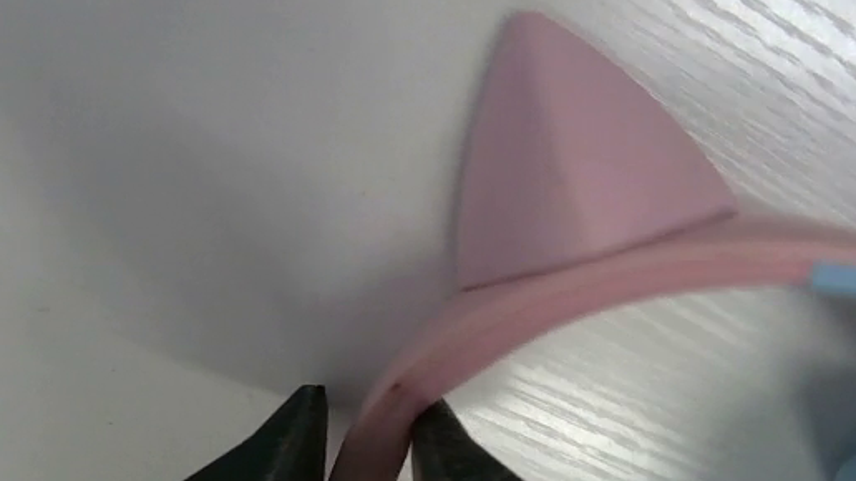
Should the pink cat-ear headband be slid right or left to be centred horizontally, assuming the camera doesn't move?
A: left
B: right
A: left
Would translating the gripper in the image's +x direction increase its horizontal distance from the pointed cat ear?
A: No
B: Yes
A: No
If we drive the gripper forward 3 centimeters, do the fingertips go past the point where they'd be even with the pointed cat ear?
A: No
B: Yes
B: Yes
